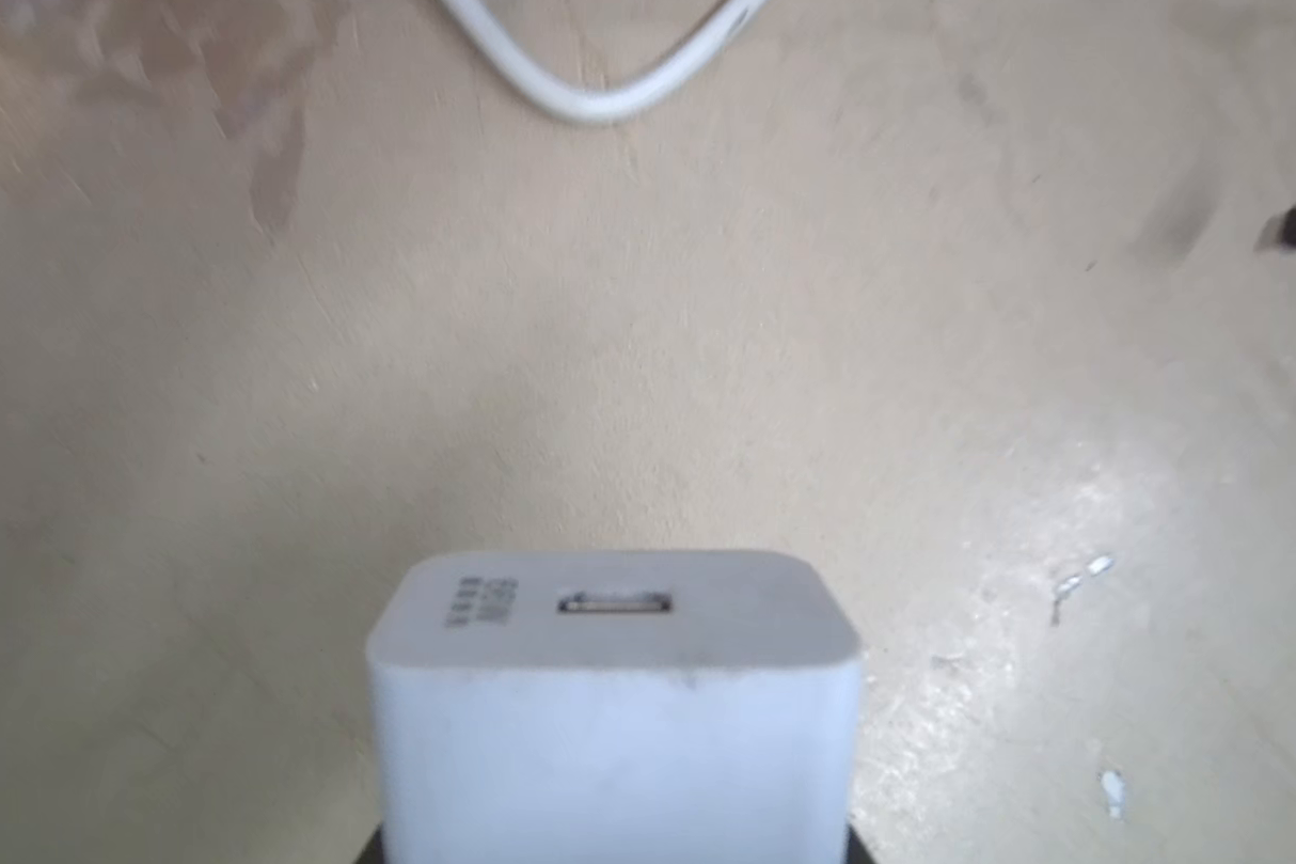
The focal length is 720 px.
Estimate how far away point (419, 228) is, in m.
0.192
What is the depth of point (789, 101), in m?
0.190
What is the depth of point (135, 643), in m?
0.187
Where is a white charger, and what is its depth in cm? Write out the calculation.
Location: (616, 702)
Edges: (385, 827), (847, 824)
Size in pixels = sqrt((847 - 385)^2 + (827 - 824)^2) = 462 px
Real size: about 4.6 cm
Depth = focal length * real size / size in pixels = 720 * 4.6 / 462 = 7.2 cm
